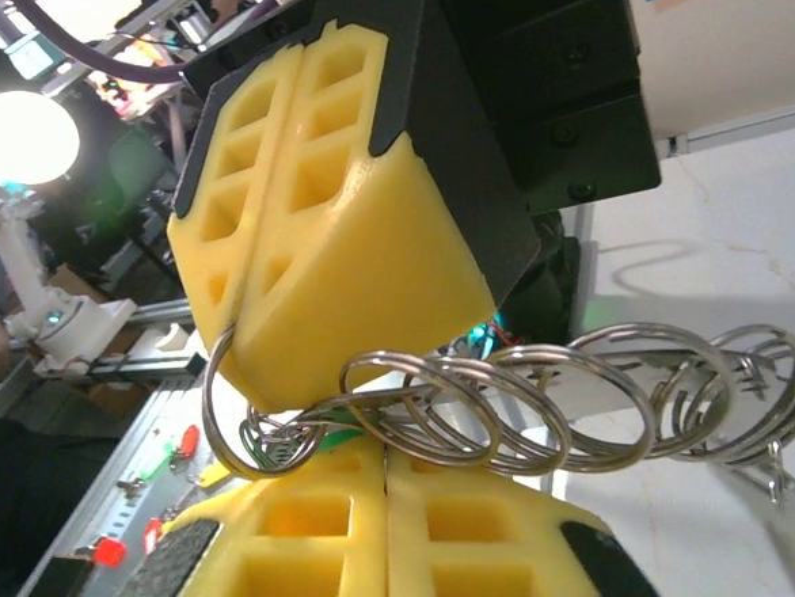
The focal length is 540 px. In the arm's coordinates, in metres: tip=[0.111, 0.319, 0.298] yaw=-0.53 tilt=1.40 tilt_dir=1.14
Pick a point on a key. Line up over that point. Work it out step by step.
Key: pixel (341, 441)
Going straight down, the gripper lands at: (388, 461)
Gap right in the image: about -0.002 m
Gap up in the image: about -0.002 m
Image right, in the arm's axes = (cos(yaw), sin(yaw)) = (cos(-0.53), sin(-0.53)) = (0.863, -0.506)
Image up, in the arm's axes = (-sin(yaw), cos(yaw)) = (0.506, 0.863)
Move = gap right * image right + gap up * image up = -0.002 * (0.863, -0.506) + (-0.002) * (0.506, 0.863) = (-0.003, -0.001) m
Target = tip + move = (0.111, 0.319) + (-0.003, -0.001) = (0.108, 0.318) m
Length of the move = sqrt((-0.003)^2 + (-0.001)^2) = 0.003 m
Lined up before the move (within 0.02 m)? 0.003 < 0.02, so yes
